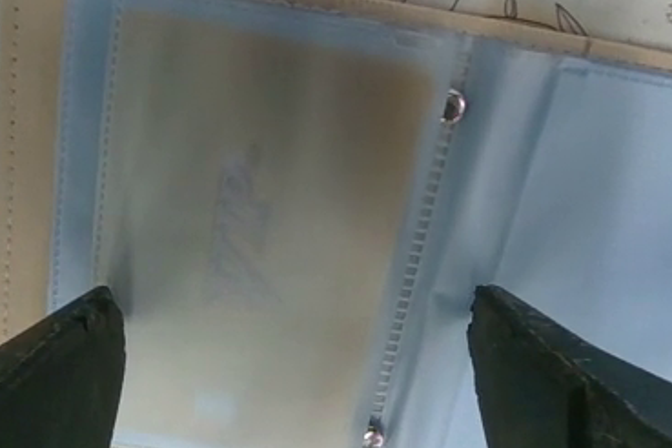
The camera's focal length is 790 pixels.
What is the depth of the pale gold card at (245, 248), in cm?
15.1
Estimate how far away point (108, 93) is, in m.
0.143
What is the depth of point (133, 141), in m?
0.146
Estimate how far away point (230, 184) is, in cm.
14.7
